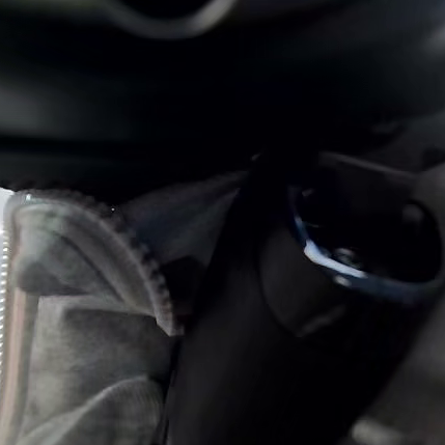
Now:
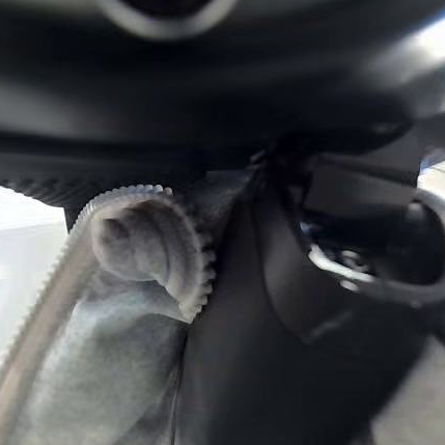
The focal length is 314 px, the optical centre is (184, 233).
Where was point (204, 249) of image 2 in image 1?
moved
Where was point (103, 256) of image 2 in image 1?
moved
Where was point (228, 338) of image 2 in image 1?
moved
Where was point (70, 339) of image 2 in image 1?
moved
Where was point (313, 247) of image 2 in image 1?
on the gripper
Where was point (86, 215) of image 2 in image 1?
moved
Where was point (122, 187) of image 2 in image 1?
moved
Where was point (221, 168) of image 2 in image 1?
moved
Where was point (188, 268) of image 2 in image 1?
moved
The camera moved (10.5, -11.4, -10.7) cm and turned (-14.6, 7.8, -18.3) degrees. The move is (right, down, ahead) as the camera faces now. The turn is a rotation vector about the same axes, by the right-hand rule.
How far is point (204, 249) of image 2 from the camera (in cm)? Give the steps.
Match in image 1: it moved, so can't triangulate
Estimated depth ≈ 7.2 cm
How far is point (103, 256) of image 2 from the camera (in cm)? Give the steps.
Match in image 1: it moved, so can't triangulate
Estimated depth ≈ 7.3 cm
